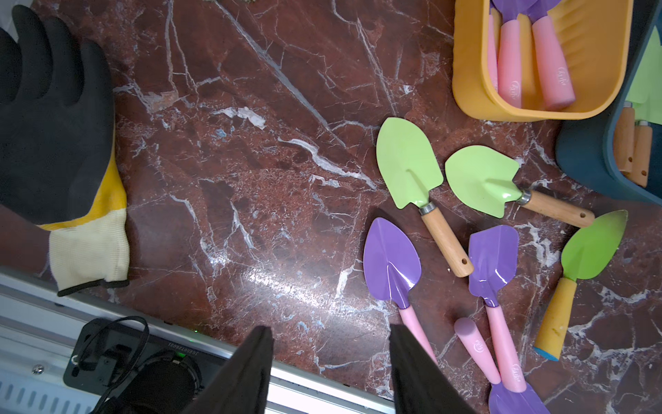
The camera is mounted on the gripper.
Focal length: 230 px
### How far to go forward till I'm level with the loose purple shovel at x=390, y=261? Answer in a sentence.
The approach-axis offset between the TCP and the loose purple shovel at x=390, y=261 is 16.0 cm.

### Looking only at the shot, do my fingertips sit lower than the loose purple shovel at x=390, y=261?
Yes.

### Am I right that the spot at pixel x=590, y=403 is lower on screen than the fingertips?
Yes.

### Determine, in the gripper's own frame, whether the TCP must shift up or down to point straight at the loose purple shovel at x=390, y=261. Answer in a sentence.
To aim directly at the loose purple shovel at x=390, y=261, the end effector must shift, in its own frame, down.

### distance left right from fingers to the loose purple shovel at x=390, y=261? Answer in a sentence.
The side-to-side move that centers the gripper on the loose purple shovel at x=390, y=261 is 7.4 cm right.

